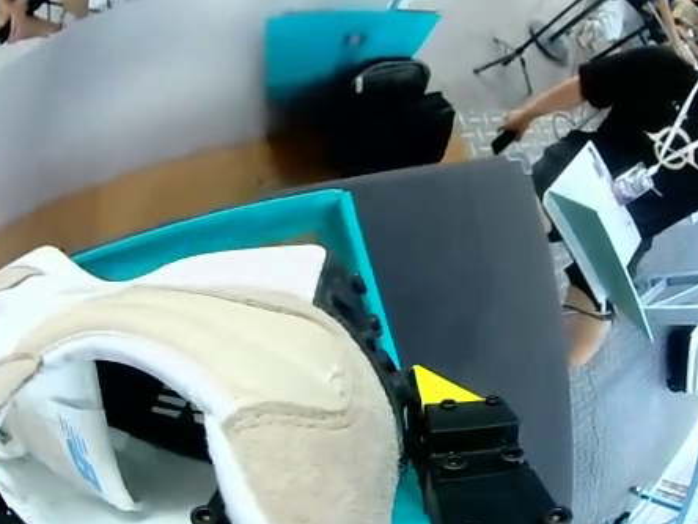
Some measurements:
distant one of the shoebox near [327, 228], the point at [180, 173]: The point at [180, 173].
the point at [620, 258] depth from viewpoint: 17in.
less depth (the point at [442, 2] vs the point at [184, 335]): The point at [184, 335].
viewer distance to the point at [450, 328]: 15in.
distance from the point at [620, 258] to the point at [442, 2]: 67in.
the point at [417, 202] distance from lens: 15in.
the point at [466, 145] vs the shoe near [220, 362] nearer: The shoe near [220, 362].
